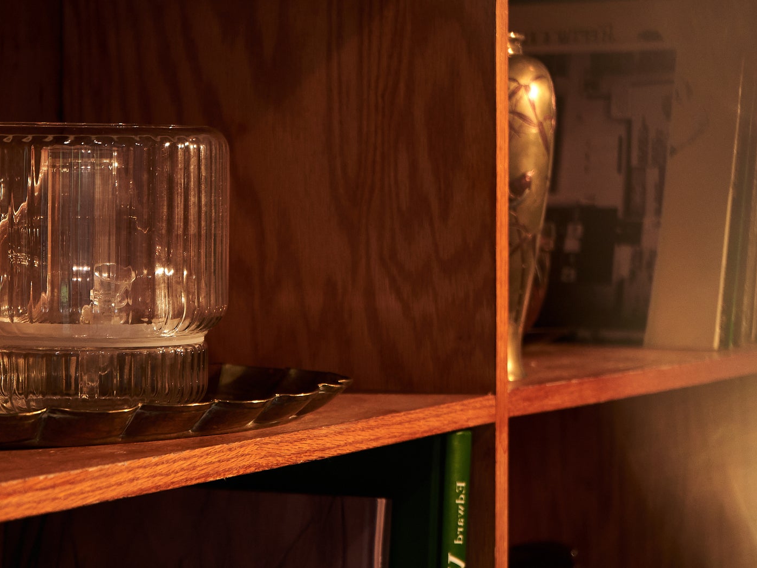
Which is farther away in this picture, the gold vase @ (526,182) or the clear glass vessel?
the gold vase
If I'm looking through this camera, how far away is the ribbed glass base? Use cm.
92.1 cm
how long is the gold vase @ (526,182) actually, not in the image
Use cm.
25.2 cm
